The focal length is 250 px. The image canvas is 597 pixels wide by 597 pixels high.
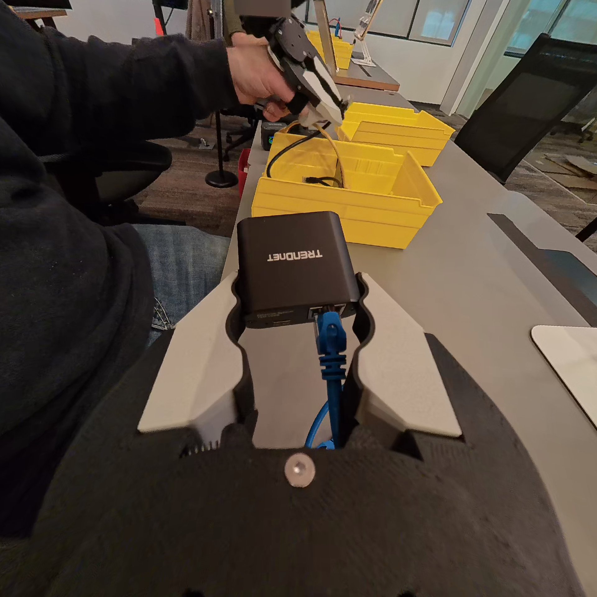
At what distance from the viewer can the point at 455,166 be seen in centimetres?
79.4

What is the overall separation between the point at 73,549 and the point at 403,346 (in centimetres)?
8.8

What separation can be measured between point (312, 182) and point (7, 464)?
22.71 inches

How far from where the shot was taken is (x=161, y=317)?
1.038 feet

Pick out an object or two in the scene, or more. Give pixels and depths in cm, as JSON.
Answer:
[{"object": "desk", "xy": [452, 290], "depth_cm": 41.0}, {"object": "switch", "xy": [295, 268], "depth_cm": 11.2}]

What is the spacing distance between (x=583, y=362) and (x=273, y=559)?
1.627ft

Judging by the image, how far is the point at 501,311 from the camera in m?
0.392

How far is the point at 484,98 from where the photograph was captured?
4.082 metres

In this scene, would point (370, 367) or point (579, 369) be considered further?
point (579, 369)

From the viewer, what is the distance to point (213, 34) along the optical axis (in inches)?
53.40

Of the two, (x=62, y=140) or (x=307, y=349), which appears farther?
(x=62, y=140)

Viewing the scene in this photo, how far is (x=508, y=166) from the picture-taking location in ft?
3.309

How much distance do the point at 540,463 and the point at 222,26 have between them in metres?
2.023

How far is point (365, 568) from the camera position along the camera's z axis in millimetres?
38

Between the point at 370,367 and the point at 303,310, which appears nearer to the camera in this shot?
the point at 370,367

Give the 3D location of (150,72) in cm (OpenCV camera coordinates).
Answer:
(-20.8, -31.8, 35.2)

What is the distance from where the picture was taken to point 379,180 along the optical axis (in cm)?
55.4

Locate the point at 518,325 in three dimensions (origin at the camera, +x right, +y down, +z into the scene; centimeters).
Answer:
(33.0, 4.0, 37.6)
